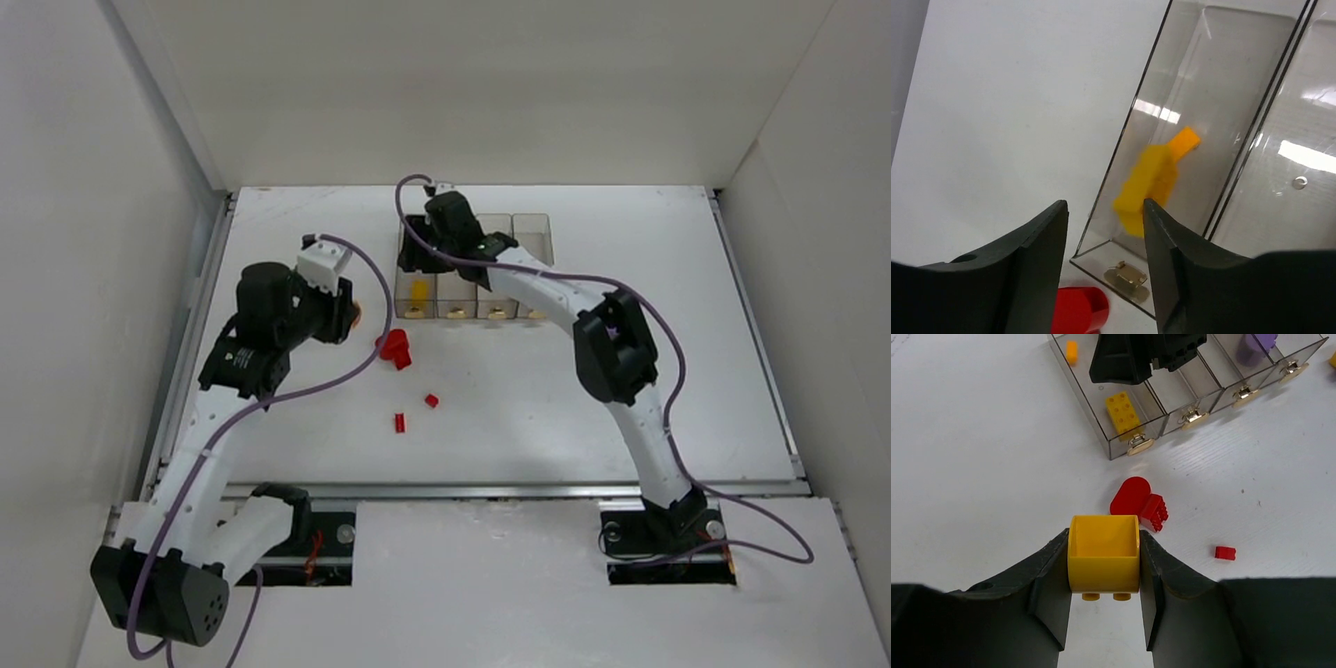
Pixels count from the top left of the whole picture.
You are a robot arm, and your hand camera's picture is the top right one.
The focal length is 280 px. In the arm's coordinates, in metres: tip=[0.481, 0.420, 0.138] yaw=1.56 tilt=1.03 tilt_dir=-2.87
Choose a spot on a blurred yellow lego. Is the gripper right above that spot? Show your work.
Blurred yellow lego: pixel (1155, 184)
Going straight down, the gripper lands at: (1159, 200)
Offset right in the picture ~ 0.010 m
Offset up in the picture ~ 0.012 m
Picture right, in the arm's axes = (cos(yaw), sin(yaw)) = (cos(1.56), sin(1.56)) = (0.011, 1.000)
Picture up, in the arm's axes = (-sin(yaw), cos(yaw)) = (-1.000, 0.011)
Move = offset right * picture right + offset up * picture up = 0.010 * (0.011, 1.000) + 0.012 * (-1.000, 0.011) = (-0.012, 0.010) m
New position = tip + move = (0.481, 0.420) + (-0.012, 0.010) = (0.469, 0.430) m
Length of the move = sqrt((-0.012)**2 + 0.010**2) = 0.016 m
Lined up (within 0.02 m)? 0.016 < 0.02, so yes
